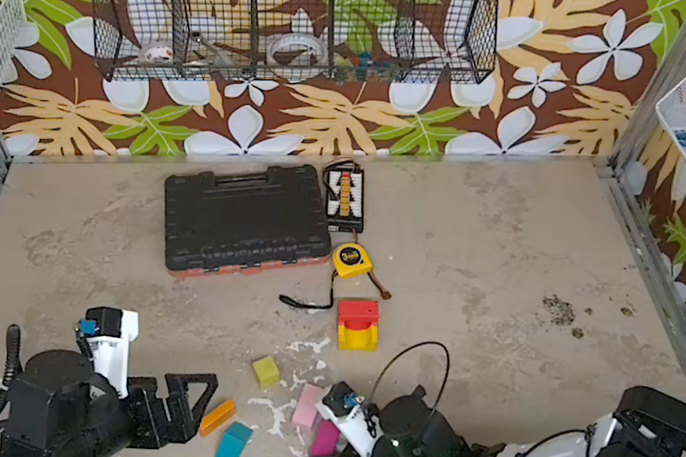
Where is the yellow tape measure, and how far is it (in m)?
(351, 259), 1.049 m
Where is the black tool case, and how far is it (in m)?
(274, 219), 1.088 m
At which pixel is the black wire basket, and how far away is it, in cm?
(180, 10), 98.8 cm
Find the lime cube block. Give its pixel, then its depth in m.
(265, 369), 0.935 m
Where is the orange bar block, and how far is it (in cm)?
(224, 413), 89.5 cm
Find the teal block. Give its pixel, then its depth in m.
(234, 437), 0.878 m
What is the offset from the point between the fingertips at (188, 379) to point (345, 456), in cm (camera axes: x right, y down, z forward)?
18.4, 10.5, 4.8
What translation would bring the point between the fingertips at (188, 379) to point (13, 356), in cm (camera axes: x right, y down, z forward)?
-12.0, -6.6, -19.5
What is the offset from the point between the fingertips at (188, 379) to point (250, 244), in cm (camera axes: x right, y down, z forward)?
5.9, -14.6, 28.6
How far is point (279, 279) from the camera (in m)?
1.05
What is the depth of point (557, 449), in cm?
57.1
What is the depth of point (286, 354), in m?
0.98
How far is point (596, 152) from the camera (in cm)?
126.7
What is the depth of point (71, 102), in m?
1.17
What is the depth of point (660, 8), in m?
1.02
